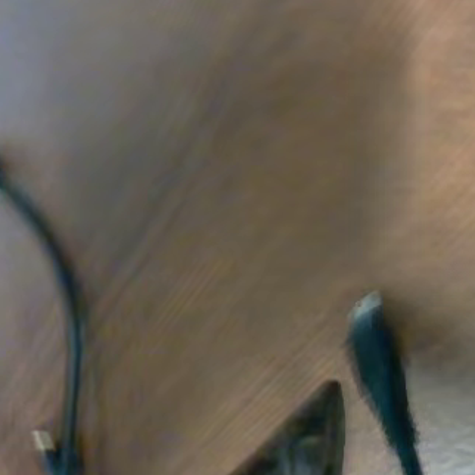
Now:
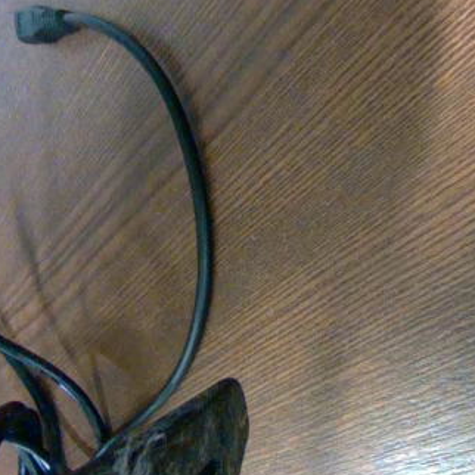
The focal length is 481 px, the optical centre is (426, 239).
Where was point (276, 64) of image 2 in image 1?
[187, 178]
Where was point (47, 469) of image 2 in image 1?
out of view
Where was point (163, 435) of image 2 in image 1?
on the gripper
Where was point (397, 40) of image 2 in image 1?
[285, 140]
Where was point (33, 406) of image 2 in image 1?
out of view
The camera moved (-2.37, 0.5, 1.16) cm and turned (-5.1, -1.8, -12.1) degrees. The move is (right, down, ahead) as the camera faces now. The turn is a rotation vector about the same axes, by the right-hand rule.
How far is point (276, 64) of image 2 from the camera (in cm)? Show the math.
Match in image 1: (187, 178)
Lens distortion: small
Corrected for the turn = (187, 178) rotated by (5.1, 1.8, 12.1) degrees = (224, 88)
Parallax in x = 224 - 276 = -52 px
Pixels from centre = 224 - 426 = -202 px
Depth = (focal length * move right - pixels from centre * move ahead) / parallax = (481 * (-2.37) - (-202) * 1.16) / (-52) = (-1139.97 - (-234.32)) / (-52) = -905.65 / (-52) = 17.4 cm
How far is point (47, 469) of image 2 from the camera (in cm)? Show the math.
Match in image 1: out of view, so can't triangulate
Depth: about 27.3 cm
